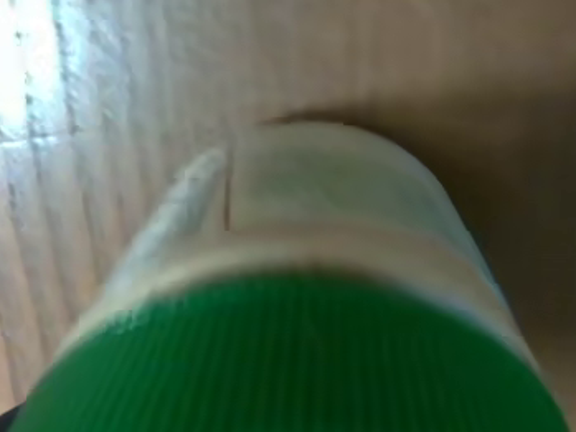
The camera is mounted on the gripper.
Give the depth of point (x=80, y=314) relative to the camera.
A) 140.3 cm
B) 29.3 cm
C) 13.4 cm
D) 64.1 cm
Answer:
C
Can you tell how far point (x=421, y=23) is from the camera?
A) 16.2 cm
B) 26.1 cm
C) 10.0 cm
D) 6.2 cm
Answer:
C
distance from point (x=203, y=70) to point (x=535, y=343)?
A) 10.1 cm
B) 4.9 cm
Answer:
A
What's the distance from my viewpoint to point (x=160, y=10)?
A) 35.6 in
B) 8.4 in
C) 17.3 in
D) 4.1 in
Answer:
D
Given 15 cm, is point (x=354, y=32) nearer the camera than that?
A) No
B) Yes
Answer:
B
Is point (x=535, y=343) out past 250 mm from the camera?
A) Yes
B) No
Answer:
B
